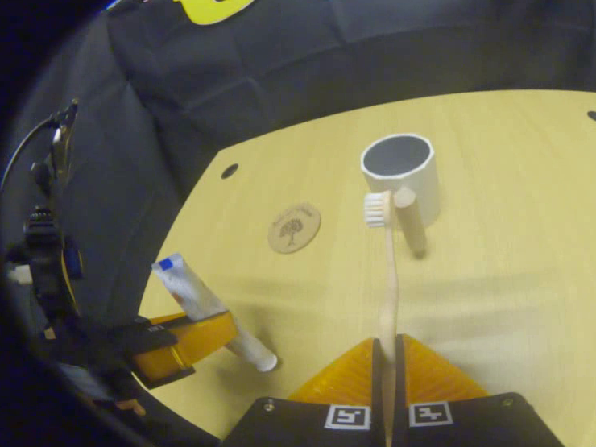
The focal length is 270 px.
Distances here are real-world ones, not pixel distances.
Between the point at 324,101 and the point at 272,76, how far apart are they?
0.161 meters

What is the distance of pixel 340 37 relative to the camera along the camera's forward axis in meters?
0.433

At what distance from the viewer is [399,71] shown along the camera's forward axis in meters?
0.425

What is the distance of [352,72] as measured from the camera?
47.1cm

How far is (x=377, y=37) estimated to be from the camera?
391 mm

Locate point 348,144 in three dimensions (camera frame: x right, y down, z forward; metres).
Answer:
(0.081, -0.156, 0.426)

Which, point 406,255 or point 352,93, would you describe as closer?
point 406,255

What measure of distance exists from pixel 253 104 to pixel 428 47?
0.455 metres

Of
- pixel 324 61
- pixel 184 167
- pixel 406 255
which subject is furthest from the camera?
pixel 184 167

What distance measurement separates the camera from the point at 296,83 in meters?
0.551

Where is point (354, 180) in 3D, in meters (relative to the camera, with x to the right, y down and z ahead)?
(0.080, -0.072, 0.363)

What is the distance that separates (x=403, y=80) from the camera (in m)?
0.436

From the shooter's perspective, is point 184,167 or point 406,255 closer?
point 406,255

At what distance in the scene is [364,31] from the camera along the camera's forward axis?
396mm

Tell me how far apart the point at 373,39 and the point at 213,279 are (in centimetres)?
59.1

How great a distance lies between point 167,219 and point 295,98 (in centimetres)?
51.4

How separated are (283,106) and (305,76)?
0.108m

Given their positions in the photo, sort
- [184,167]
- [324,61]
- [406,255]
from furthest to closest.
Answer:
[184,167], [324,61], [406,255]

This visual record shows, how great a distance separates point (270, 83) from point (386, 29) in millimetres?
317

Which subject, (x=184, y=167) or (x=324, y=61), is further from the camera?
(x=184, y=167)

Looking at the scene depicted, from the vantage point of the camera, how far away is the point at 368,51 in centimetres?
42.2

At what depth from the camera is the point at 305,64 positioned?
1.673 ft

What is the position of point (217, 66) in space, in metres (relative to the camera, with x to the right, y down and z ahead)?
(-0.263, -0.458, 0.555)
